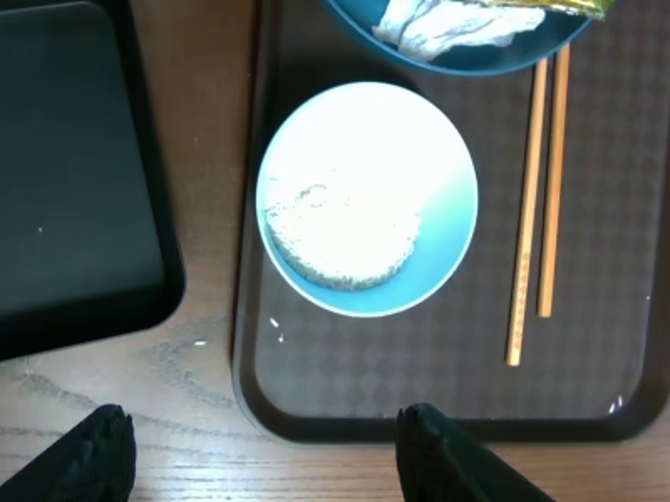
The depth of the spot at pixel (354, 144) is 0.309 m.
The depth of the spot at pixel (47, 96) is 0.269 m.
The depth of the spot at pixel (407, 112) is 0.293 m.
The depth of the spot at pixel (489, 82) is 0.350 m.
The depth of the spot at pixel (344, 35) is 0.319 m.
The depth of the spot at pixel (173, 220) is 0.296 m.
